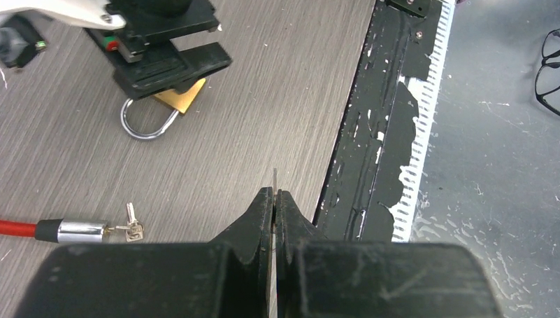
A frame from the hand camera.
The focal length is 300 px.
From where the picture was taken, the point at (x=10, y=118) is about 31 cm away.
In this photo, of the point at (x=540, y=194) and the point at (x=195, y=26), the one closer to the camera is the point at (x=195, y=26).
From the look of it, the point at (x=168, y=3) is 20 cm from the camera.
Along the camera's viewing axis, the point at (x=540, y=116) is 48 cm out.
Seen from the camera, the point at (x=130, y=153) lies at a depth of 33 cm.
